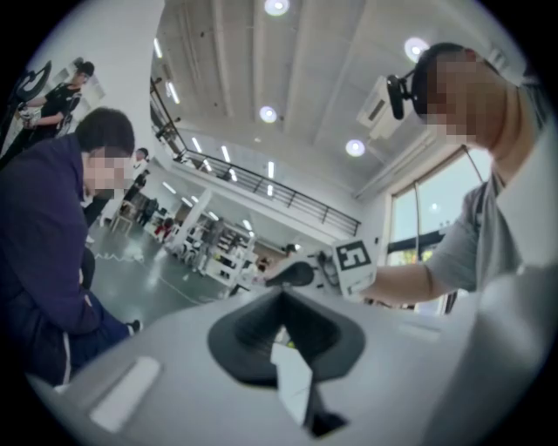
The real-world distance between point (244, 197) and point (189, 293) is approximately 9.9 ft.
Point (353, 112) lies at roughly 10.3 ft from the camera.
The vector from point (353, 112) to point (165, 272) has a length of 21.1 ft.
